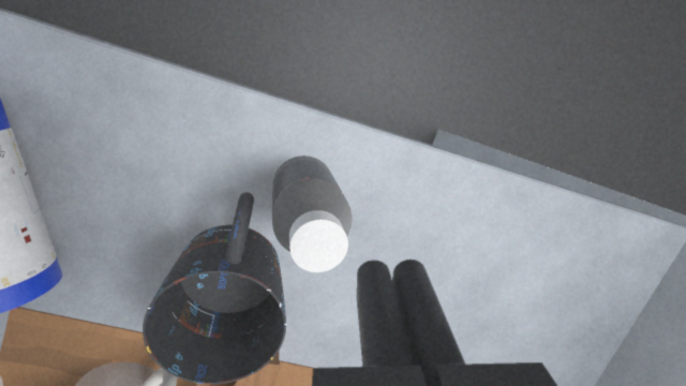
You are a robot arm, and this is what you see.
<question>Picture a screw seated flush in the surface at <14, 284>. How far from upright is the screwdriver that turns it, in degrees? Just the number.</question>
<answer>45</answer>
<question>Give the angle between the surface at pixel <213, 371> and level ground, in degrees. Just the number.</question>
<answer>89</answer>
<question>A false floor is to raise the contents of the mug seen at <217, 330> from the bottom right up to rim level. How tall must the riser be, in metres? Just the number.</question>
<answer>0.069</answer>
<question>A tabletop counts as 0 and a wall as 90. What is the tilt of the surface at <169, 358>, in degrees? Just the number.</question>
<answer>89</answer>
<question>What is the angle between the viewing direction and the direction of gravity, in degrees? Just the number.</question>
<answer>22</answer>
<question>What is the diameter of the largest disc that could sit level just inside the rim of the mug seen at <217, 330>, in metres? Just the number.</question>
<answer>0.084</answer>
